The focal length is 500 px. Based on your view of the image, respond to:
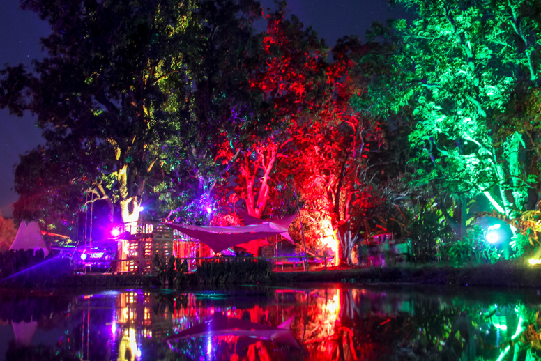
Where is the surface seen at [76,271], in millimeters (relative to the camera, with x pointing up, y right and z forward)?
(-3637, -7773, 20038)

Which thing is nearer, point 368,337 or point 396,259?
point 368,337

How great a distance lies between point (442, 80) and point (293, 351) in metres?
16.0

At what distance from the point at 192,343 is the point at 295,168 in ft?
73.5

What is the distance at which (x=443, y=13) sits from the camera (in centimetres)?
1876

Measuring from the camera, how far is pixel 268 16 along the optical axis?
27.5 meters

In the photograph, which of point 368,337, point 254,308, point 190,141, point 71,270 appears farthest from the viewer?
point 190,141

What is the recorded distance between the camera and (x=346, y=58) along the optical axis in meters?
27.5

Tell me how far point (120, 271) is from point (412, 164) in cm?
1506

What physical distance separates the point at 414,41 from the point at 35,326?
18.0 metres

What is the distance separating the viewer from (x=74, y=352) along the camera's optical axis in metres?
5.60

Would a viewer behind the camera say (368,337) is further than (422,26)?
No

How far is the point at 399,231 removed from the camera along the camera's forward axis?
28701 mm

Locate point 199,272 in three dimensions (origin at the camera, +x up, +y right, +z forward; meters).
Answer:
(-3.14, -2.44, 17.06)

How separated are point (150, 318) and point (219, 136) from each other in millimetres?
17706

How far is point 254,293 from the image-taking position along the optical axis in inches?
521

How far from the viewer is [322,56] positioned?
2719 cm

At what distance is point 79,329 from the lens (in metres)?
7.39

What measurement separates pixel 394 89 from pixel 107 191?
15.9 metres

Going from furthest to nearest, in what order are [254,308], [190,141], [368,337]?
[190,141], [254,308], [368,337]

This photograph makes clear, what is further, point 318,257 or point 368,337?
point 318,257

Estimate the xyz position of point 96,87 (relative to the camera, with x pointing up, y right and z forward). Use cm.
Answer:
(421, -786, 2242)

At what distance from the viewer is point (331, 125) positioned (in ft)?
87.0
